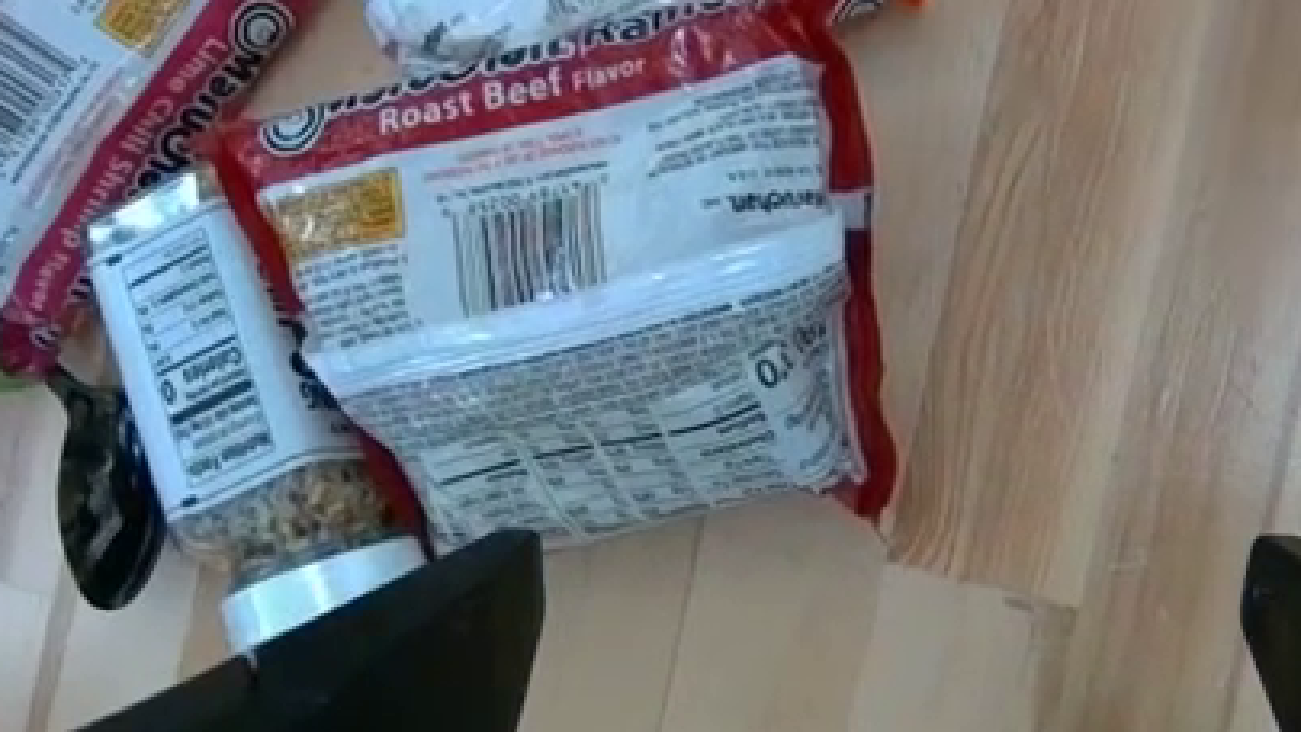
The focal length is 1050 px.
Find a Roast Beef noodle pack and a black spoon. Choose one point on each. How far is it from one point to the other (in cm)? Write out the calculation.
Roast Beef noodle pack: pixel (566, 216), depth: about 19.8 cm
Black spoon: pixel (110, 518), depth: about 25.4 cm
Gap across the image: about 14.1 cm
Depth gap = 25.4 - 19.8 = 5.6 cm
Total distance = sqrt(gap across the image^2 + depth gap^2) = sqrt(14.1^2 + 5.6^2) = 15.2 cm
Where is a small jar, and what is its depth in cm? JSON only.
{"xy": [261, 473], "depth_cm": 22.3}
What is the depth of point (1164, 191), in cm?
22.7
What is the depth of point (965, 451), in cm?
23.4
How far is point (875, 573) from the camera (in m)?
0.238
